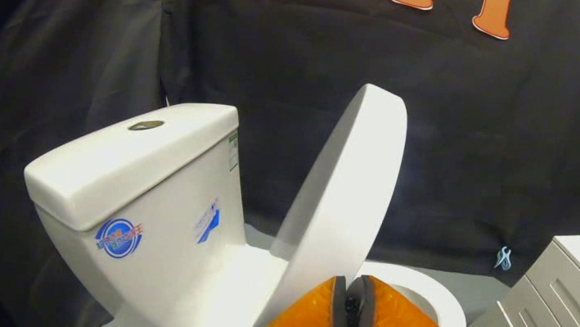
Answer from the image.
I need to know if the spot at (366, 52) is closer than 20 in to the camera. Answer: no
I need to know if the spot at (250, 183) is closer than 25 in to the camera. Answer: no
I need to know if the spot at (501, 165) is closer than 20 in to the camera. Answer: no
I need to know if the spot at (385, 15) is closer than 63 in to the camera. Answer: yes
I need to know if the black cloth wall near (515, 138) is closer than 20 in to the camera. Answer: no
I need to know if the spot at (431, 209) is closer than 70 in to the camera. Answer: yes
